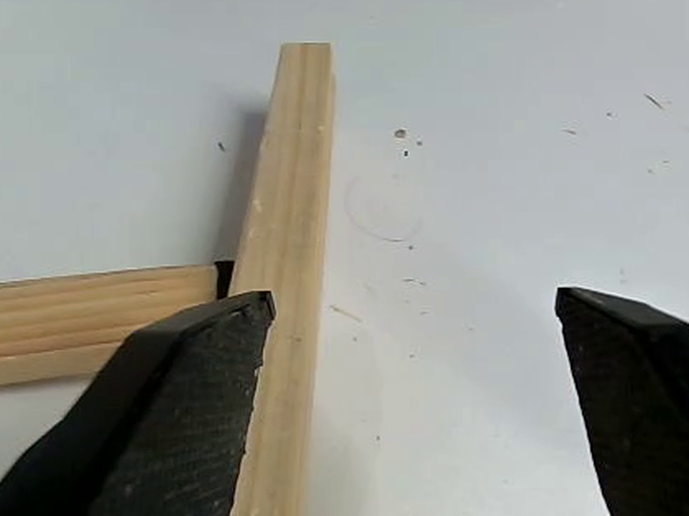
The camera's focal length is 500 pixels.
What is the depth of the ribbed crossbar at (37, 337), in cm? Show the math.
Real span ≈ 2.8 cm
Opposite edges: (31, 279), (43, 382)
Span in the image = √((43 - 31)² + (382 - 279)²) = 104 px
Distance = focal length × real span / span in the image = 500 × 2.8 / 104 = 13.5 cm
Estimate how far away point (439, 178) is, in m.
0.213
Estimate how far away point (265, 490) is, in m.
0.105
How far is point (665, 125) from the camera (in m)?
0.278
